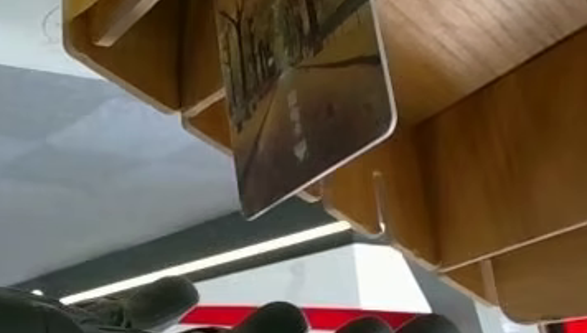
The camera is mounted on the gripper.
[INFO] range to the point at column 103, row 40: 14.4 cm
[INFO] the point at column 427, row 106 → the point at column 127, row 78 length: 10.8 cm
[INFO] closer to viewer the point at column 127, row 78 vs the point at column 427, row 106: the point at column 127, row 78
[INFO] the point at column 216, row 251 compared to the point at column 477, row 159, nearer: the point at column 477, row 159
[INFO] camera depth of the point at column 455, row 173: 22.2 cm
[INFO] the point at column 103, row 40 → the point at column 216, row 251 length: 335.4 cm
